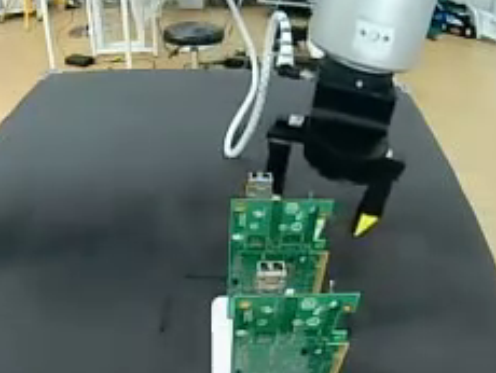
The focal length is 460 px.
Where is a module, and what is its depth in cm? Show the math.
Pixel: (287, 337)
Endpoints: (233, 348), (346, 348)
Span in pixels = 346 - 233 = 113 px
True span: about 6.6 cm
Distance = focal length * true span / span in pixels = 460 * 6.6 / 113 = 26.9 cm
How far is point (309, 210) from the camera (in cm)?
28.1
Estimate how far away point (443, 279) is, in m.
0.42
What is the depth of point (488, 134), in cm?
214.1
